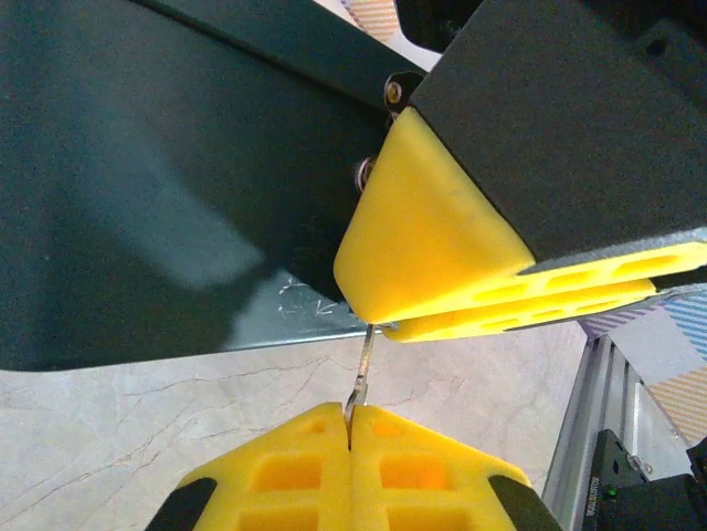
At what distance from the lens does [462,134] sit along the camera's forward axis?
68mm

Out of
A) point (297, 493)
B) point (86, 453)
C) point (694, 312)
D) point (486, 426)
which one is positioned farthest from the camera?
point (694, 312)

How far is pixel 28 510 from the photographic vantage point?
0.418 ft

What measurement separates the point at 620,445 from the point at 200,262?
1.502 feet

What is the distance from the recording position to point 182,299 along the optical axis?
7.8cm

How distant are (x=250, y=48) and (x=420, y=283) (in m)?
0.053

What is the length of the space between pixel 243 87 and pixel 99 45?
0.078 ft

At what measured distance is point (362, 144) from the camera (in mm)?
102

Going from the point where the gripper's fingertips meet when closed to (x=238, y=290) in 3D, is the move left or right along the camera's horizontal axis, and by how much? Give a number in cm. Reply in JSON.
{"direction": "left", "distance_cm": 2.2}

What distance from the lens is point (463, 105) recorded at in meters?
0.069

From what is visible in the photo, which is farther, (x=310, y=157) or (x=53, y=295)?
(x=310, y=157)

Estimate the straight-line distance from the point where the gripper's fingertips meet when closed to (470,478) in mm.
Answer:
35

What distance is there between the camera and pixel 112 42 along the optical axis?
0.067 meters

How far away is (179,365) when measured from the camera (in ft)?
0.593

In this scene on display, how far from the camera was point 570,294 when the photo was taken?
96mm

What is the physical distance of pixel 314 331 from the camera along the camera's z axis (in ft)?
0.323

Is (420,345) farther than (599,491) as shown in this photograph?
No

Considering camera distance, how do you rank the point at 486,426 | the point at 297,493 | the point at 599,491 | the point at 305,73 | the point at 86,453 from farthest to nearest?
the point at 599,491, the point at 486,426, the point at 86,453, the point at 305,73, the point at 297,493

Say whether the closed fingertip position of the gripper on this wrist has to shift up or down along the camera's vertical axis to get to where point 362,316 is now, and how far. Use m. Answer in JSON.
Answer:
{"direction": "up", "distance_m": 0.025}

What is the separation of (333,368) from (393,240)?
170 millimetres

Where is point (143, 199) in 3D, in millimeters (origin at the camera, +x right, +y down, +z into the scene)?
(-34, -11, 71)

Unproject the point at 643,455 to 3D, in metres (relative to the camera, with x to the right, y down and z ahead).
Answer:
(0.306, 0.194, 0.443)

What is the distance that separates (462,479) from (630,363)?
2.118 ft

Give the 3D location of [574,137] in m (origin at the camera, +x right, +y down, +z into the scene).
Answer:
(0.032, -0.018, 0.061)

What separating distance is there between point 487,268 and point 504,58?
3.3cm

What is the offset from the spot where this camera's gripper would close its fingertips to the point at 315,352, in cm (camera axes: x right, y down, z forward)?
(-1.8, 1.1, 14.0)

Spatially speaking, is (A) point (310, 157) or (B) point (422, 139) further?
(A) point (310, 157)
